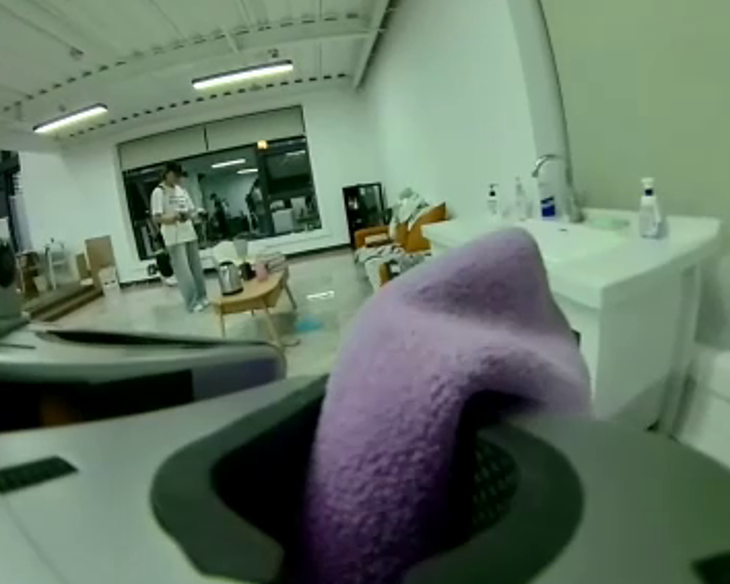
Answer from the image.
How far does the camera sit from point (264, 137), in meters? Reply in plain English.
About 4.15 m.
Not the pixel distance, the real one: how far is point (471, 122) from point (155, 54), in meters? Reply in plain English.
~3.36 m
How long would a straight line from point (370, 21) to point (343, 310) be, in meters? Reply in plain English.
2.90 m or so.
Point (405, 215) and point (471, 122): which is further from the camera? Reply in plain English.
Farther: point (405, 215)
